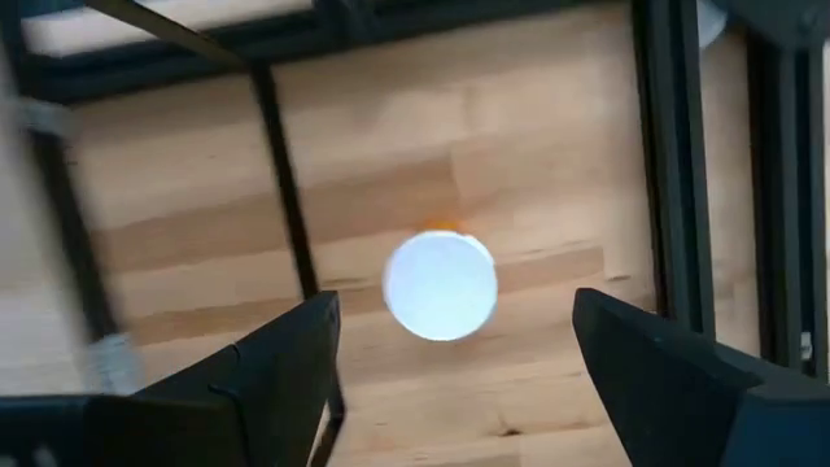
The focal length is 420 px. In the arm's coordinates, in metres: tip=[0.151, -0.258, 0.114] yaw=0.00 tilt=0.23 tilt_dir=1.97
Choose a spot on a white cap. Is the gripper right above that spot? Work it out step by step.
White cap: pixel (438, 274)
Going straight down, the gripper lands at: (461, 259)
Offset right in the image: about -0.008 m
Offset up in the image: about -0.006 m
Image right, in the arm's axes = (cos(yaw), sin(yaw)) = (cos(0.00), sin(0.00)) = (1.000, 0.000)
Image up, in the arm's axes = (-sin(yaw), cos(yaw)) = (0.000, 1.000)
Move = offset right * image right + offset up * image up = -0.008 * (1.000, 0.000) + (-0.006) * (0.000, 1.000) = (-0.008, -0.006) m
Target = tip + move = (0.151, -0.258) + (-0.008, -0.006) = (0.143, -0.264) m
Length of the move = sqrt((-0.008)^2 + (-0.006)^2) = 0.010 m
Lined up (within 0.02 m)? 0.010 < 0.02, so yes
